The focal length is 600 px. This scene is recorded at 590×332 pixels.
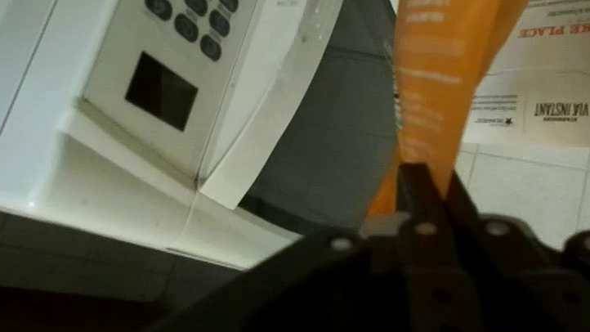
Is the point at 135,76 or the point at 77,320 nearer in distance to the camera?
the point at 135,76

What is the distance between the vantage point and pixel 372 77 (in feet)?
1.410

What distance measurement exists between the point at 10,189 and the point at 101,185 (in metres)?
0.029

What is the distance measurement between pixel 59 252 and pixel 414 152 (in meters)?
0.504

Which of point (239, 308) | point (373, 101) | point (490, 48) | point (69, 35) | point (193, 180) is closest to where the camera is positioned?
point (239, 308)

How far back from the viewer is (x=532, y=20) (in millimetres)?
302

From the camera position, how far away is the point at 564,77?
11.20 inches

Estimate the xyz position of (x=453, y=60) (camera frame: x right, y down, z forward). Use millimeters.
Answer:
(41, -27, 152)

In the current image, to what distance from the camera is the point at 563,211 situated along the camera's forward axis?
1.805ft

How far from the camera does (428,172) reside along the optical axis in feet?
0.520

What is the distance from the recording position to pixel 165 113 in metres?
0.236

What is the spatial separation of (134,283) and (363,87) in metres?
0.389

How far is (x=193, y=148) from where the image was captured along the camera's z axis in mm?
254

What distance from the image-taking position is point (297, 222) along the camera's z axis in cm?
35.9

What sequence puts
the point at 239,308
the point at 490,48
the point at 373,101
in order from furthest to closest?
1. the point at 373,101
2. the point at 490,48
3. the point at 239,308

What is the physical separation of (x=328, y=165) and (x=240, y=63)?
13.6 centimetres

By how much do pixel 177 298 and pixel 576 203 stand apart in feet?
1.440

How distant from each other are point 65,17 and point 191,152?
7.5 cm

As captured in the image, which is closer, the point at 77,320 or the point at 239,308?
the point at 239,308

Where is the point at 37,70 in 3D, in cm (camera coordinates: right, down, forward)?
(-8.8, -3.3, 20.6)

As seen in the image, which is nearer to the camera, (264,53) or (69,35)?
(69,35)

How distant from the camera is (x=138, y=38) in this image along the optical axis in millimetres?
216

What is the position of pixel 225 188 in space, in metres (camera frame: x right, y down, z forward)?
(-0.031, 0.010, 0.270)
